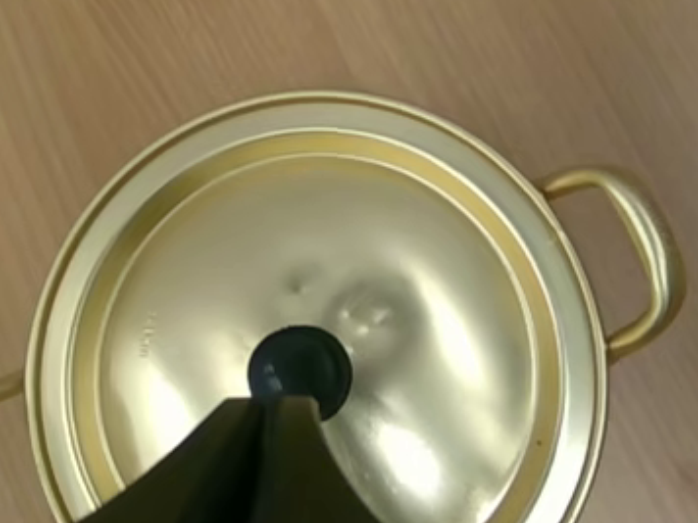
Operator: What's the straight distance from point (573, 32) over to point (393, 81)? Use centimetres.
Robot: Close to 7.4 centimetres.
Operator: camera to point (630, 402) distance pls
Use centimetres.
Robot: 27.6 centimetres, roughly.
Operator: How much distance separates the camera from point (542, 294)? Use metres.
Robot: That's 0.218 metres.
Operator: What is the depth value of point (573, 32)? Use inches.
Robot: I'd estimate 11.7 inches.
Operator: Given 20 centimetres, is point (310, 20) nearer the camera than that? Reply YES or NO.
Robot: NO
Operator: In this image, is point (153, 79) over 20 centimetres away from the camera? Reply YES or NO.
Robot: YES
